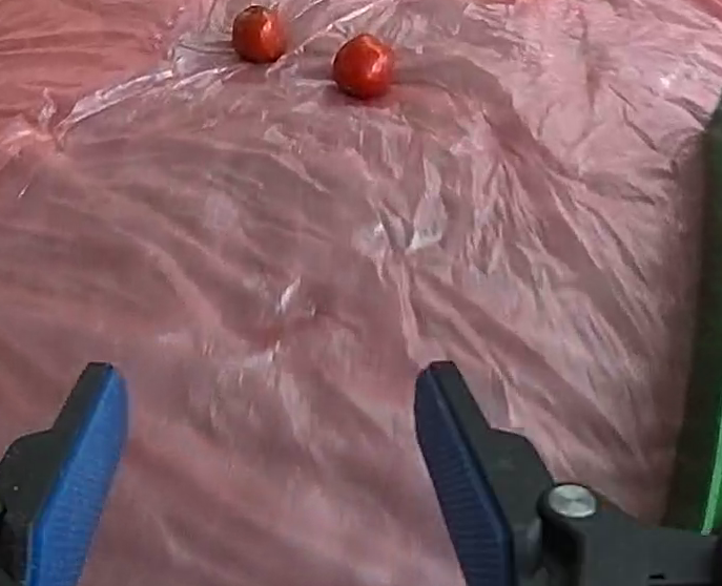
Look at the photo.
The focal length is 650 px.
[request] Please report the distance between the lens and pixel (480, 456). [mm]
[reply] 95
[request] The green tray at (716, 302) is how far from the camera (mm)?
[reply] 243
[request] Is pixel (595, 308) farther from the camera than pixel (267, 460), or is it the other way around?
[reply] pixel (595, 308)
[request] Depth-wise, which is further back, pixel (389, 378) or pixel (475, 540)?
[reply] pixel (389, 378)
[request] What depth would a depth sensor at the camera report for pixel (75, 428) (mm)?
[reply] 94
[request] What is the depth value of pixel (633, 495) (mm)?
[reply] 216
